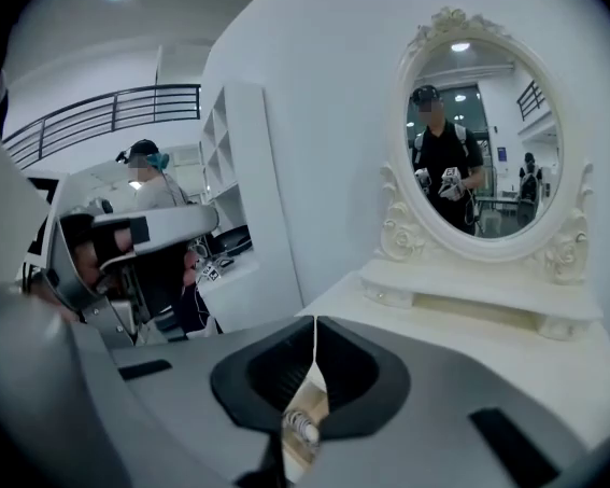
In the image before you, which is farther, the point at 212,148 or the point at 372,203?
the point at 212,148

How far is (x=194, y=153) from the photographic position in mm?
2603

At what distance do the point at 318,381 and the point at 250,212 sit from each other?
81.8cm

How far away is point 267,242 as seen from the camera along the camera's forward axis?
96.5 cm

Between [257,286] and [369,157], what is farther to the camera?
[257,286]

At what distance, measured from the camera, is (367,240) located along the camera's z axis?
62.3 cm

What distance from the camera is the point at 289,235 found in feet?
3.402

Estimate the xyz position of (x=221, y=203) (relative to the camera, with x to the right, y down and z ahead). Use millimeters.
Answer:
(-767, -367, 1380)

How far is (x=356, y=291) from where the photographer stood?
1.863 ft

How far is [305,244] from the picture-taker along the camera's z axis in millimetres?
945

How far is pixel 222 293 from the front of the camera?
2.683 ft

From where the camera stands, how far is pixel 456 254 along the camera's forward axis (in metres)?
0.353

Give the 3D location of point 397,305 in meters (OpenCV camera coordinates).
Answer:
(0.276, 0.188, 0.433)

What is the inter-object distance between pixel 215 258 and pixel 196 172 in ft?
11.531

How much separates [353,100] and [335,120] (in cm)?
10.6

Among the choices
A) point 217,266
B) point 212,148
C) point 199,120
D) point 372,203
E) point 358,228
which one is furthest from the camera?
point 199,120

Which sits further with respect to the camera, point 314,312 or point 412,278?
point 314,312

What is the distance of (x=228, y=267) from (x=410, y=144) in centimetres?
112.7

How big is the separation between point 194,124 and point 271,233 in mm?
2896

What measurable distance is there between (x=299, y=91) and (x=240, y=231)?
117.1 centimetres

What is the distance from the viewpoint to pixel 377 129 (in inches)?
17.42

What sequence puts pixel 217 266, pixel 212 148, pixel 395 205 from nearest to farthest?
pixel 395 205, pixel 217 266, pixel 212 148

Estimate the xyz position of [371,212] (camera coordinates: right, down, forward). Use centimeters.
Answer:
(24.7, -11.6, 57.0)
